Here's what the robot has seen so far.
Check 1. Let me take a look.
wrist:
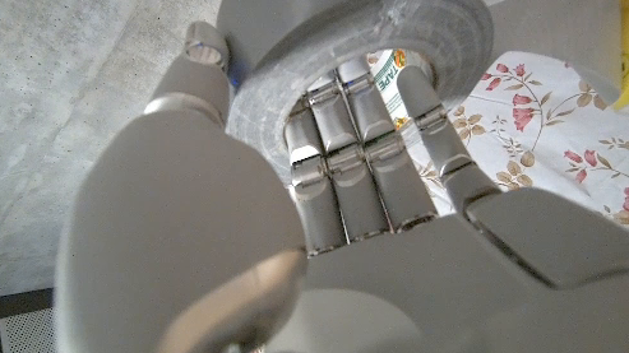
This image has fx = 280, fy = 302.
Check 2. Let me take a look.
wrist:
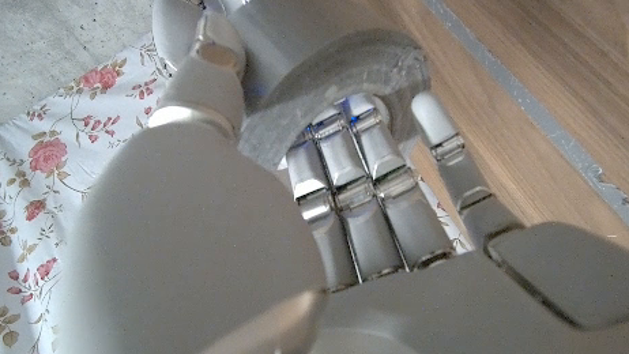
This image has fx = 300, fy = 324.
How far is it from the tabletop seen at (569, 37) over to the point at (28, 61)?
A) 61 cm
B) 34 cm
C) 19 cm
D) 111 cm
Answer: D
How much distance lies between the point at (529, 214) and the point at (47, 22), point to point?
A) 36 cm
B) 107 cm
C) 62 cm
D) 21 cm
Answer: B
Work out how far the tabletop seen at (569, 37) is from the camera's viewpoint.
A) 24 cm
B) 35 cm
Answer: A
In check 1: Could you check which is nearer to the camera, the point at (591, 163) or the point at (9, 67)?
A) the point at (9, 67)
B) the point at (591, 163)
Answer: B
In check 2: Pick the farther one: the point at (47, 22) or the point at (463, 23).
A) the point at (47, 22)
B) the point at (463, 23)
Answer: A
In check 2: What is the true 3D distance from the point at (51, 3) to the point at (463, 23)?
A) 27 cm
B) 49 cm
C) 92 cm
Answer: C
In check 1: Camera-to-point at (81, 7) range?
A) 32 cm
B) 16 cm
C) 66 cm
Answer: C
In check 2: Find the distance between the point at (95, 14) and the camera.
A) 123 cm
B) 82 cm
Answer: B
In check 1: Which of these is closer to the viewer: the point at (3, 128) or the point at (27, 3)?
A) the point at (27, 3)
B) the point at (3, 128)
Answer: A
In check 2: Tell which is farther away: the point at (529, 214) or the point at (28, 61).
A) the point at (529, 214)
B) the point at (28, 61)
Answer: B
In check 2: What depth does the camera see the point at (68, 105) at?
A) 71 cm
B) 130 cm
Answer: A
